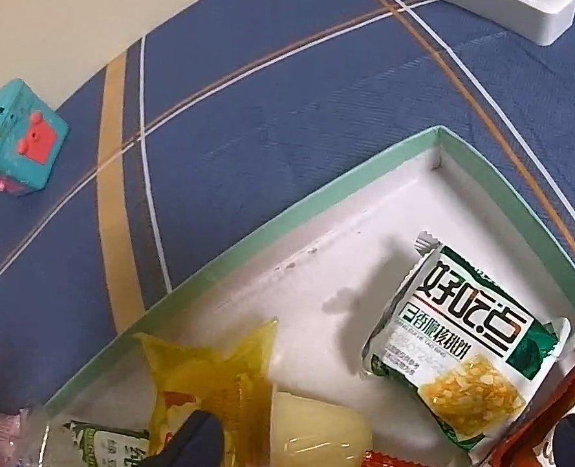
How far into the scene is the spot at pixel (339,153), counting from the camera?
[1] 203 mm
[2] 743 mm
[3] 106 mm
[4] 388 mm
[1] 203 mm

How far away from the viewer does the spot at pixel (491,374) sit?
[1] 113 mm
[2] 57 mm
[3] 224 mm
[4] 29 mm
[1] 113 mm

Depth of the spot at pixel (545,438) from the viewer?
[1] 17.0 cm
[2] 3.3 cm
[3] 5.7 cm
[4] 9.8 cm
[4] 9.8 cm

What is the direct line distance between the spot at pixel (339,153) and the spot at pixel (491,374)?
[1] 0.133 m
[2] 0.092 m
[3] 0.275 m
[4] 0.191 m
[1] 0.133 m

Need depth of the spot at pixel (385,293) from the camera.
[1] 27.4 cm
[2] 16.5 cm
[2] 16.5 cm

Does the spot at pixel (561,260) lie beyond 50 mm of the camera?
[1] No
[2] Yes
[2] Yes

